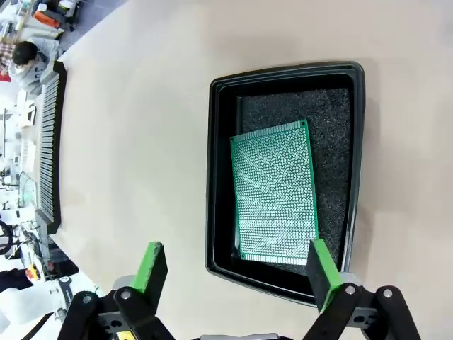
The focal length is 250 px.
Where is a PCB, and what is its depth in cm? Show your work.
Pixel: (275, 195)
Edges: (271, 127), (277, 263)
Span in the image = √((277 − 271)² + (263 − 127)²) = 136 px
Real span ≈ 12.1 cm
Distance from the camera = focal length × real span ÷ span in the image = 250 × 12.1 ÷ 136 = 22.2 cm
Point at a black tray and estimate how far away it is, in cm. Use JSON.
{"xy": [220, 178], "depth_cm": 23.5}
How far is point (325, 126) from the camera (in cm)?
18.9
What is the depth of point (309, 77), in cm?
18.0
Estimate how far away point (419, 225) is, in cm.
15.7
